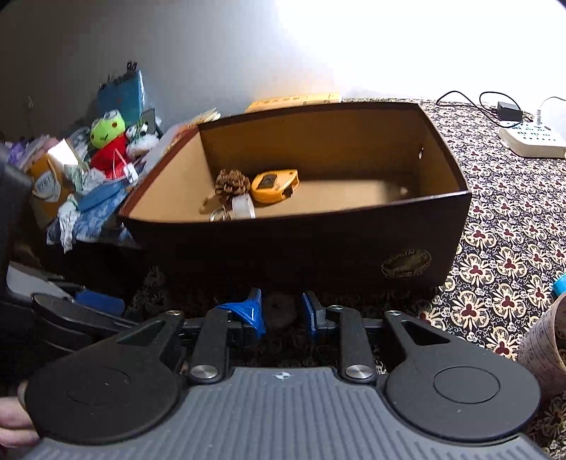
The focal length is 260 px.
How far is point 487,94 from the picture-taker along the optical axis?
46.6 centimetres

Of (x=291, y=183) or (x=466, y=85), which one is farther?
(x=466, y=85)

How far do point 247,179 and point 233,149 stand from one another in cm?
5.3

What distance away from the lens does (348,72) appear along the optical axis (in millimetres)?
570

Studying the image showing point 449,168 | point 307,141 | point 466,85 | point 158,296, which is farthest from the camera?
point 466,85

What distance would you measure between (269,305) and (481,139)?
48.3cm

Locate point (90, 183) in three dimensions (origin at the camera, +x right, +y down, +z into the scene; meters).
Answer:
(-0.530, -0.129, 0.570)

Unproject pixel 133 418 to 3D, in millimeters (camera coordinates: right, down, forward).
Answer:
(-29, 37, 35)

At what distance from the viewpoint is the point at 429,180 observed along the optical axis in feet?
0.85

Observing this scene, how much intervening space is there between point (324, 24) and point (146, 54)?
21.90 inches

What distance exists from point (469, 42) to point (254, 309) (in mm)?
739

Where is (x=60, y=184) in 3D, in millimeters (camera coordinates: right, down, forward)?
(-655, -134, 556)

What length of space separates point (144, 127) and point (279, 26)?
0.46 metres

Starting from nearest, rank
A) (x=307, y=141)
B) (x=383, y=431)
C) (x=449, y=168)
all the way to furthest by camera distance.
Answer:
(x=383, y=431)
(x=449, y=168)
(x=307, y=141)

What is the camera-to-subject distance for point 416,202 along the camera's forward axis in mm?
150

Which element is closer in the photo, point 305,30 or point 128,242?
point 128,242

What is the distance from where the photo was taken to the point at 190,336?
0.09 metres

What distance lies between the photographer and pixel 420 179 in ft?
1.00

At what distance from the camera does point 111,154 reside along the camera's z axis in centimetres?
59.6

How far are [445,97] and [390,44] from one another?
0.641 feet

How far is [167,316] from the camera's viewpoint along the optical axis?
8.5cm

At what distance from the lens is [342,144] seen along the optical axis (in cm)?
34.4

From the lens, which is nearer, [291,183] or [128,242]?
[291,183]
